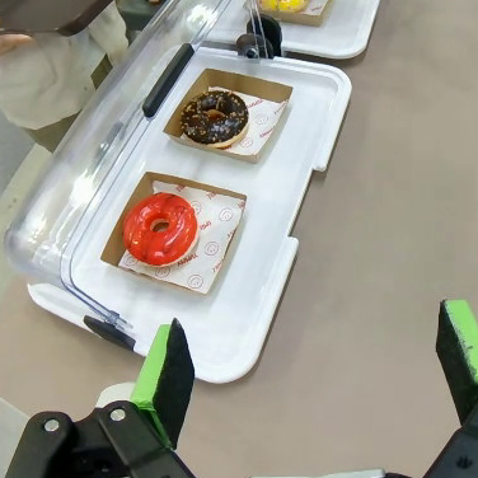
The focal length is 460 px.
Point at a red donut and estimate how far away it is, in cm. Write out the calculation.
Pixel: (160, 232)
Edge pixels: (134, 257), (188, 203)
Span in pixels = sqrt((188 - 134)^2 + (257 - 203)^2) = 76 px
True span: about 8.9 cm
Distance = focal length * true span / span in pixels = 460 * 8.9 / 76 = 53.9 cm
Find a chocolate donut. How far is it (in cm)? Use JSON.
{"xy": [216, 116], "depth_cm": 61.6}
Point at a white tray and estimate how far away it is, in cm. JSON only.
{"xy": [225, 320], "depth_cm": 48.6}
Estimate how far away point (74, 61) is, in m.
0.77
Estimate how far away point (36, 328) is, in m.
0.51
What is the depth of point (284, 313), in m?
0.50
